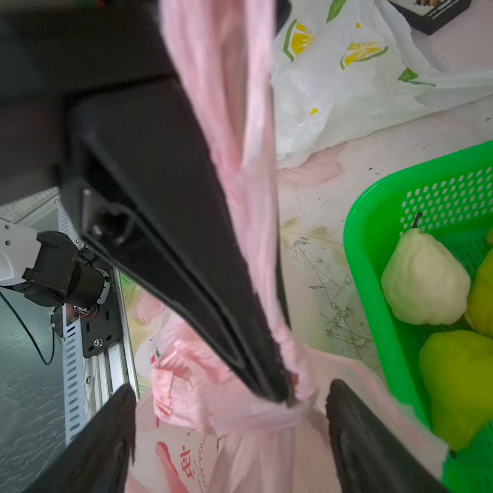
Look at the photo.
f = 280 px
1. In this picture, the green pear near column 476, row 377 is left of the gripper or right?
right
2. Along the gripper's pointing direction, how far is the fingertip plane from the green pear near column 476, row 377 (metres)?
roughly 0.084 metres
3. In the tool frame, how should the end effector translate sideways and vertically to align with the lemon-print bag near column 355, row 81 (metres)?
right 0.163 metres / up 0.101 metres
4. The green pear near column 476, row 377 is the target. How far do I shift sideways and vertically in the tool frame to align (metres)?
right 0.188 metres / down 0.093 metres
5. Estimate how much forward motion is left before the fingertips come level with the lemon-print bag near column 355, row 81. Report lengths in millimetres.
roughly 344 millimetres
